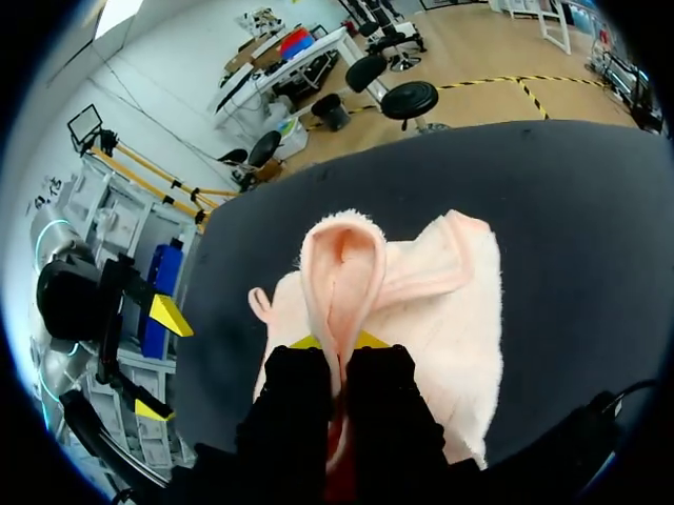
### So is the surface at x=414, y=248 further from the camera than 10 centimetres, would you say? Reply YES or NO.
YES

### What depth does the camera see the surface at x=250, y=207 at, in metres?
0.408 metres

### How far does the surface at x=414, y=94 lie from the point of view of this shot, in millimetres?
816 millimetres

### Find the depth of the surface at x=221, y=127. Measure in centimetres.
169.8 centimetres

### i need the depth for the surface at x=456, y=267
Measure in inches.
6.0 inches

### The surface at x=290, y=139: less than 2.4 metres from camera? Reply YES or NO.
YES

